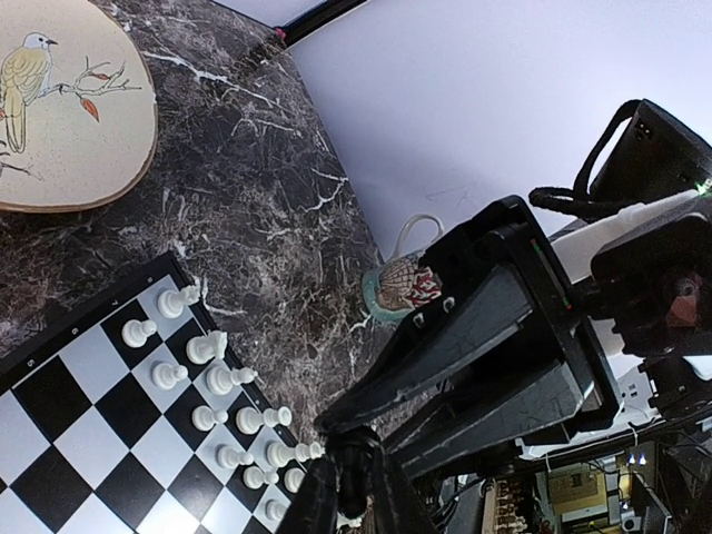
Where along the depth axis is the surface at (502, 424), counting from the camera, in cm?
10.6
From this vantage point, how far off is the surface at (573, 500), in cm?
357.2
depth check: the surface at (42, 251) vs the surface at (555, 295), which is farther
surface at (42, 251)
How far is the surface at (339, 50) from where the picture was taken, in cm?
63.8
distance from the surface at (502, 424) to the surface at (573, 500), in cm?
526.7
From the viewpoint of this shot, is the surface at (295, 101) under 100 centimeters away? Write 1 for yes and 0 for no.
1
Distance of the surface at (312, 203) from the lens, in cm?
47.8
